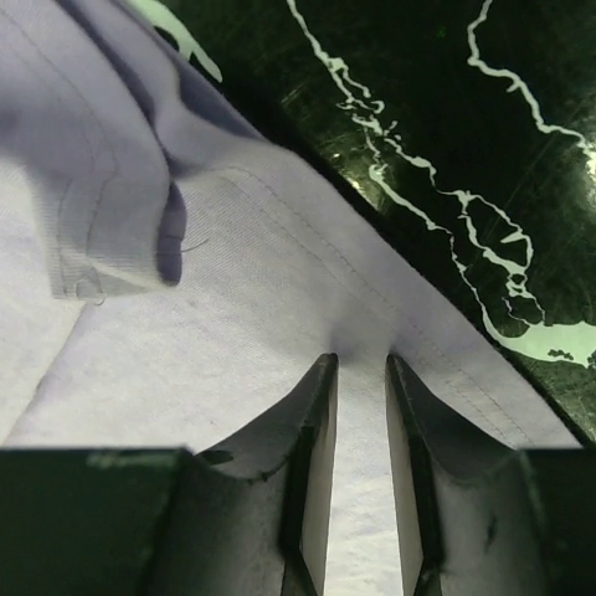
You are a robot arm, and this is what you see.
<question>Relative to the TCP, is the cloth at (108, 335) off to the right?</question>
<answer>no</answer>
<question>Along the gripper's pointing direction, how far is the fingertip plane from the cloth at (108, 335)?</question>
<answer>~20 mm</answer>
